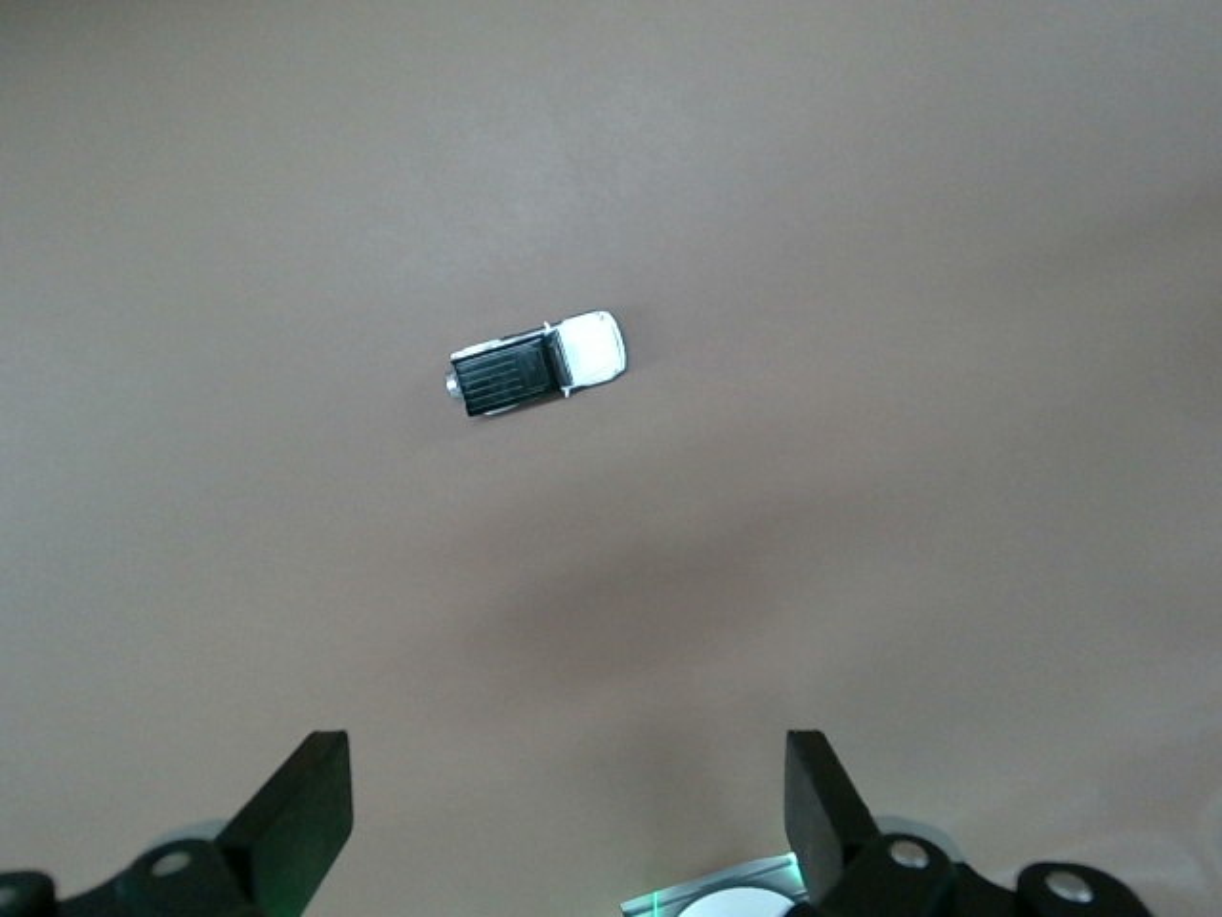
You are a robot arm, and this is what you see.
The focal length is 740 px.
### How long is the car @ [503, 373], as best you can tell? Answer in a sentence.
The estimated length of the car @ [503, 373] is 13.5 centimetres.

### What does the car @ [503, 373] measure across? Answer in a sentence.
To fit around the car @ [503, 373], the fingers should spread 5.2 centimetres.

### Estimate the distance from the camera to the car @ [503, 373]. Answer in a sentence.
The range from the camera to the car @ [503, 373] is 54.2 centimetres.

